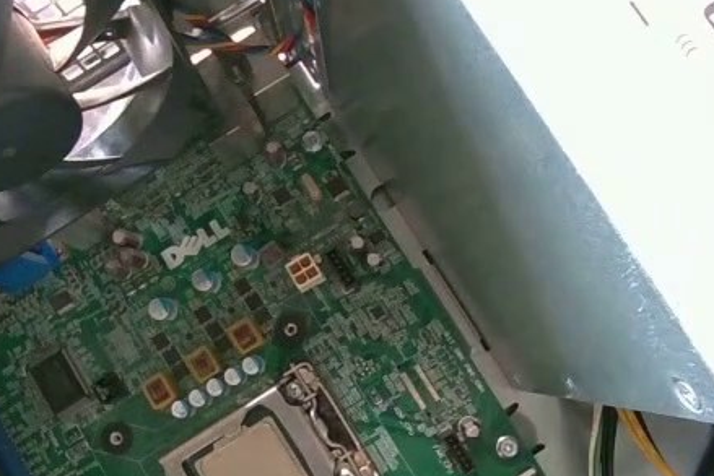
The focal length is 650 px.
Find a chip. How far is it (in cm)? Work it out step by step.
Position in the image: (57, 380)
Endpoints: (44, 357), (72, 405)
Size in the image = √((72 − 44)² + (405 − 357)²) = 56 px
Real size ≈ 2.1 cm
Distance = focal length × real size / size in the image = 650 × 2.1 / 56 = 24.4 cm
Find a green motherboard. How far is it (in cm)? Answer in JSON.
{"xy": [122, 460], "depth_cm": 23.5}
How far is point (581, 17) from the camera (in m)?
0.095
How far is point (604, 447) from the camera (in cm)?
21.9
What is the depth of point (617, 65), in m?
0.094
